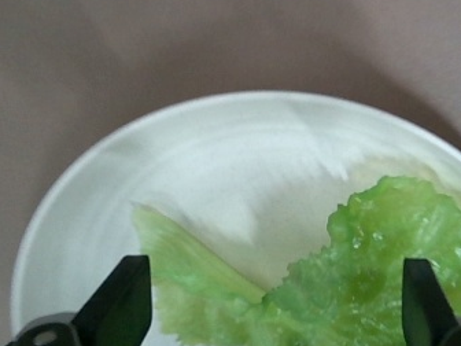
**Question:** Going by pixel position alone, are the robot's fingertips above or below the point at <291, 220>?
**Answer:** below

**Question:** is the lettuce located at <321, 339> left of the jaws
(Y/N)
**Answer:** N

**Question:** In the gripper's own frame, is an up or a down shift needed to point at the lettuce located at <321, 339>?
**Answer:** down

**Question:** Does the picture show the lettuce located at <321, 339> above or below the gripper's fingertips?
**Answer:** below

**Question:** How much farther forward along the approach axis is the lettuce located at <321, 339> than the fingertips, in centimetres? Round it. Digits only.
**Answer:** 6

